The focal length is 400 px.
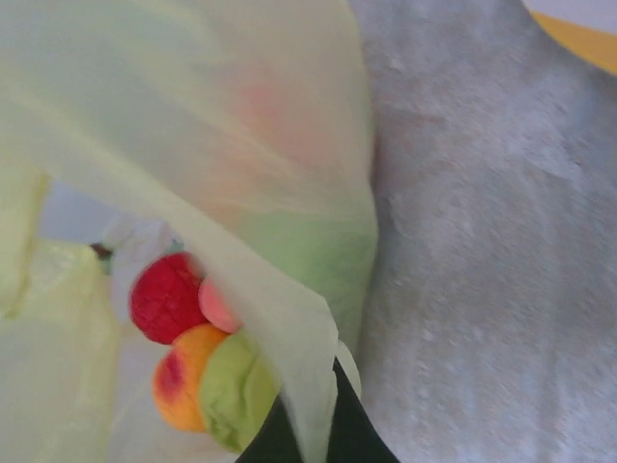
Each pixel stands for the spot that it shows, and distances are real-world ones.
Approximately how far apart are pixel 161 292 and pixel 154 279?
1.1 centimetres

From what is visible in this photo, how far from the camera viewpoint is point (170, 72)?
0.810 ft

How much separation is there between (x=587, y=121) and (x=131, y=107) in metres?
0.240

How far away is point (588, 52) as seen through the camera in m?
0.147

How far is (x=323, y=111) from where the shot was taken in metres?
0.234

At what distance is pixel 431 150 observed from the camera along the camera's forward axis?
0.662 feet

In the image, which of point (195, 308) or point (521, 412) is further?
point (195, 308)

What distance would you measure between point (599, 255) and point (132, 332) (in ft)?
0.947

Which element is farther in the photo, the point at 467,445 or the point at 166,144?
the point at 166,144

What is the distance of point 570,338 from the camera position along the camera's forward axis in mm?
140

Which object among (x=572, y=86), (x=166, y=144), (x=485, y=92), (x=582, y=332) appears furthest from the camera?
(x=166, y=144)

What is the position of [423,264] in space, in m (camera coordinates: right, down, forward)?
(0.055, 0.016, 0.190)

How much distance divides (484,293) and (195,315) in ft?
0.574

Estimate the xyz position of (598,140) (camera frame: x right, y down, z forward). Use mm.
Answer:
(110, -35, 148)

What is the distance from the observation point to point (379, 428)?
18.7cm

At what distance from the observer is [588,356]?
0.135 metres

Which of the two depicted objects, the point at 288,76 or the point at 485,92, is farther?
the point at 288,76

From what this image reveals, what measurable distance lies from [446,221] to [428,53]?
9.9 centimetres

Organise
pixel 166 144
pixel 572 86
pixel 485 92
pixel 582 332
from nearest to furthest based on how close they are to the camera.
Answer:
pixel 582 332 < pixel 572 86 < pixel 485 92 < pixel 166 144

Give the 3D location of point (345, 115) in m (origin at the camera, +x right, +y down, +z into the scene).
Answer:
(0.022, -0.069, 0.232)

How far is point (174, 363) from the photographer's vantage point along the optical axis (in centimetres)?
23.3

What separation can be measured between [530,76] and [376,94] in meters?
0.089

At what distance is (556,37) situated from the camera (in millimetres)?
156
